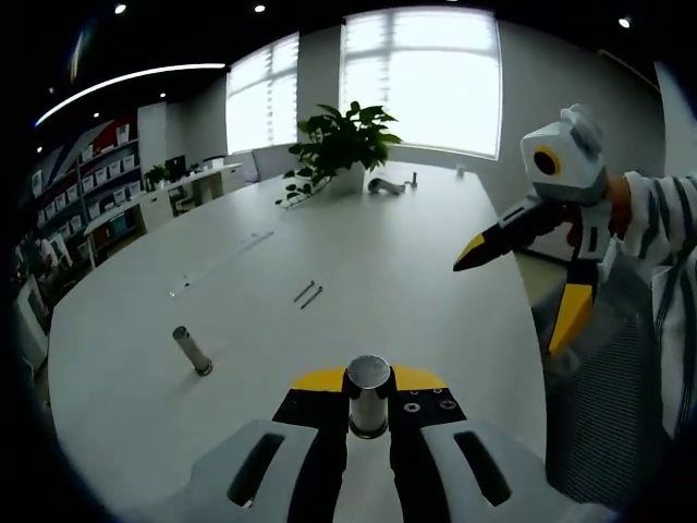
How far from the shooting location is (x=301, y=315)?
30.2 cm

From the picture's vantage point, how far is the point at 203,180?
2559 mm

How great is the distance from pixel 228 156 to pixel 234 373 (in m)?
4.286

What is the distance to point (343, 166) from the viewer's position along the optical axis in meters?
0.723

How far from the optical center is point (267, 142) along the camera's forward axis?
2858mm

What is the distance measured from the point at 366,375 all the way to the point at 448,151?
94.23 inches

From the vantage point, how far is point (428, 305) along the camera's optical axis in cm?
32.3

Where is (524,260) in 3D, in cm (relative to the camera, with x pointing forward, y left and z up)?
(194.2, -162.1, 5.2)

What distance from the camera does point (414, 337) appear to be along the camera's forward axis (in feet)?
0.892

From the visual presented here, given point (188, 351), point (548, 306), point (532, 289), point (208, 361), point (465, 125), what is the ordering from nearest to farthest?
point (188, 351) → point (208, 361) → point (548, 306) → point (532, 289) → point (465, 125)

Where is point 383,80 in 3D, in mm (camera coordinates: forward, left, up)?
(1872, -203, 1992)

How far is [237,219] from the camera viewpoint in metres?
0.634

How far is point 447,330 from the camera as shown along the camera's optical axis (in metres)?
0.280

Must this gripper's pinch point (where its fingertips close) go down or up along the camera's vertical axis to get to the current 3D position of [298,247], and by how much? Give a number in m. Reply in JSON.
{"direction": "up", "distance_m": 0.097}

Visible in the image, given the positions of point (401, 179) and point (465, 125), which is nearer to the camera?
point (401, 179)

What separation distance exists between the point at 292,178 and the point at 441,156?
1593 mm

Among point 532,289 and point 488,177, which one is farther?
point 488,177

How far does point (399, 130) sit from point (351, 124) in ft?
5.683

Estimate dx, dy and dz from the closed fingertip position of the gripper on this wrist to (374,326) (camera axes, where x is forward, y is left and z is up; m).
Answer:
(0.174, -0.008, -0.019)

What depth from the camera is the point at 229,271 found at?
387 millimetres

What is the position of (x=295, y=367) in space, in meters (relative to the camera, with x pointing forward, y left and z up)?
(0.229, 0.077, -0.112)

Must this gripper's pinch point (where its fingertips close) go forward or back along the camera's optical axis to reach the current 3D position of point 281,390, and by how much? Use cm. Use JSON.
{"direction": "forward", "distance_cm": 8.8}

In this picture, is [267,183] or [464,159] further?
[464,159]

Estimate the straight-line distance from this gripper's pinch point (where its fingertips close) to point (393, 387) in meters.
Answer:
0.028

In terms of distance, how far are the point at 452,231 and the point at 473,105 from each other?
2.049 metres

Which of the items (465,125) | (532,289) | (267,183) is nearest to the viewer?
(267,183)

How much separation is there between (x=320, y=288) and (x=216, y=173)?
309.9 centimetres
